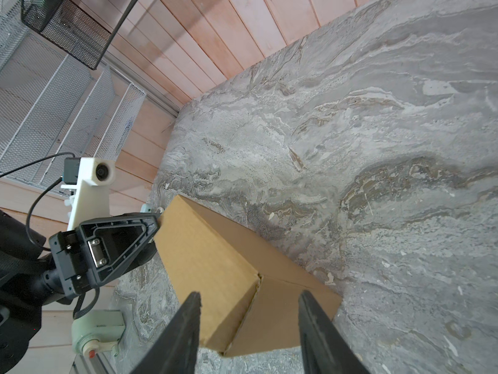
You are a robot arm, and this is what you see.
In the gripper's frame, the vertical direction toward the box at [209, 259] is down.
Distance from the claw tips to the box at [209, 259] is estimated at 7.2 centimeters.
